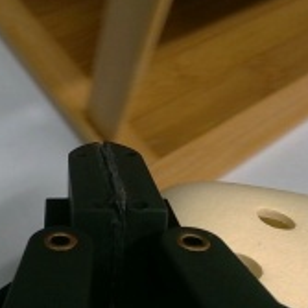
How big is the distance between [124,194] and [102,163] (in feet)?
0.049

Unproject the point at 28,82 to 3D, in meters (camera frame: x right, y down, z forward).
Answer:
(-0.062, -0.036, 0.193)

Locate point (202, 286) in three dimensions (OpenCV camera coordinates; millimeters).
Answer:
(7, 20, 64)

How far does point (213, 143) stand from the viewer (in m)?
0.191

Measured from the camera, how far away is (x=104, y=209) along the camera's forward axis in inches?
3.09

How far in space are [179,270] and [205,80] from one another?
0.163 m

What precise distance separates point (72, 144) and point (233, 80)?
0.096 m

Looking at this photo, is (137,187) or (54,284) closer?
(54,284)

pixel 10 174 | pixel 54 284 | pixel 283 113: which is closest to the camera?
pixel 54 284

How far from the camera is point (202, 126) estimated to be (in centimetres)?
20.1

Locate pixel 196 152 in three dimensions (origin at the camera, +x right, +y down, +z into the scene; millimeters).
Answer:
(18, -1, 185)

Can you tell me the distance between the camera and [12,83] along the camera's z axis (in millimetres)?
189

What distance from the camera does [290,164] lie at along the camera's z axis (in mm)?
209

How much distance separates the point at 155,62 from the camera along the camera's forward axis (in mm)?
217

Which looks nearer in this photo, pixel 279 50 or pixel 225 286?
pixel 225 286

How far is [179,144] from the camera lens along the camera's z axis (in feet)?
0.624

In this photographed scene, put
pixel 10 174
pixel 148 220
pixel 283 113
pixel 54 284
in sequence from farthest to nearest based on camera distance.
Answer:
pixel 283 113, pixel 10 174, pixel 148 220, pixel 54 284

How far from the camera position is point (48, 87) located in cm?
18.7

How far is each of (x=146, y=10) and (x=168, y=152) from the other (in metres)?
0.077

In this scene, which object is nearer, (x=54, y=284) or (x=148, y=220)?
(x=54, y=284)

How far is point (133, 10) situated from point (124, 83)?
0.029 metres

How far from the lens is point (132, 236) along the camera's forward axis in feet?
0.261

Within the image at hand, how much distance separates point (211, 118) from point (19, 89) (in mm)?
95
